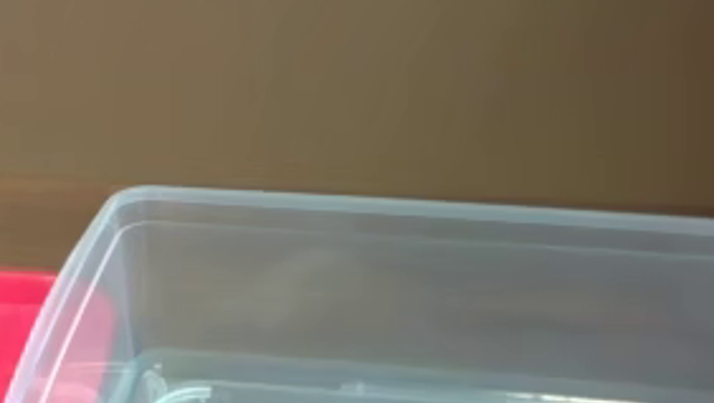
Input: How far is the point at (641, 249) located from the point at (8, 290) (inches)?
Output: 12.6 in
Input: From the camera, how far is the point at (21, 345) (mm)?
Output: 408 mm
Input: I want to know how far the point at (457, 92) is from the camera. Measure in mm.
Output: 617 mm
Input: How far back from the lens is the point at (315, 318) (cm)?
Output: 38.6 cm
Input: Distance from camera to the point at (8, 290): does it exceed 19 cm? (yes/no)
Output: yes
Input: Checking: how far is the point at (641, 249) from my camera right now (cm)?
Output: 38.1 cm
